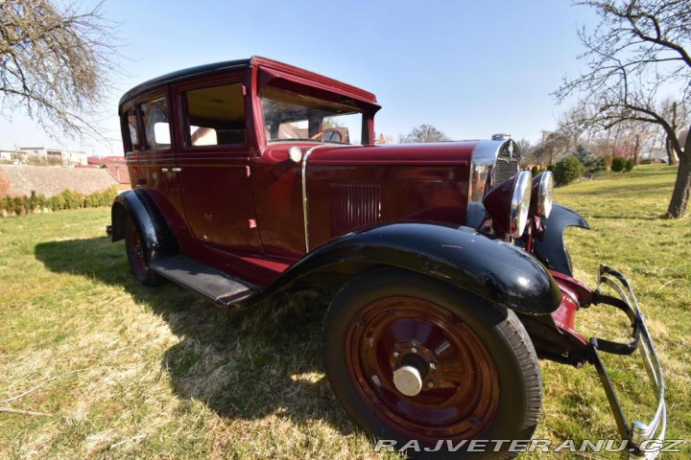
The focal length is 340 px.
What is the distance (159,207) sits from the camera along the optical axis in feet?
11.9

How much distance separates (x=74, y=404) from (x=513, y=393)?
7.92ft

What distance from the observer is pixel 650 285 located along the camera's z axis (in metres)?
3.56

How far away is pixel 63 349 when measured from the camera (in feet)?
8.46

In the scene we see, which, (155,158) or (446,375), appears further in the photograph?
(155,158)

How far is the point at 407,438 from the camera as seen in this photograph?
1662mm

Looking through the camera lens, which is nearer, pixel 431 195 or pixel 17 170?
pixel 431 195

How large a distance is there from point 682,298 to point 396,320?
3315mm

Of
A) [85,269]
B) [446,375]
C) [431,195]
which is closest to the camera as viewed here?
[446,375]

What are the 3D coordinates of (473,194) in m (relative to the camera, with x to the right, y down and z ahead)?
(0.73, -0.20, 1.91)

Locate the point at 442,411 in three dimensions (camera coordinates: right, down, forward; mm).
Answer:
(478, 893, 1650)

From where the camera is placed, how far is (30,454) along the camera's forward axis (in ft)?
5.45

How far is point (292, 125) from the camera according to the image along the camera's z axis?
3000 millimetres

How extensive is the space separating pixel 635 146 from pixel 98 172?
47.8 metres

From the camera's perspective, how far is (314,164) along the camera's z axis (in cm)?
242

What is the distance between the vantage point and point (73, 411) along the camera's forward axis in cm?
194

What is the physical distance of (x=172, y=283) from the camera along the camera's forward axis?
3943mm

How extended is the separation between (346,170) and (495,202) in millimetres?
973

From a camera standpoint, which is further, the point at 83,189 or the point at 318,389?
the point at 83,189

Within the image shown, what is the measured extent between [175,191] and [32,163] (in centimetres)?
5604

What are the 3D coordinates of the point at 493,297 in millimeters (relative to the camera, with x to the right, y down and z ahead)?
(590, 269, 1338)

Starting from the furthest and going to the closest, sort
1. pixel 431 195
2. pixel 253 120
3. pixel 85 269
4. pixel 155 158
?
pixel 85 269 → pixel 155 158 → pixel 253 120 → pixel 431 195

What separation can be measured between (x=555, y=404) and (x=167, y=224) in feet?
12.0
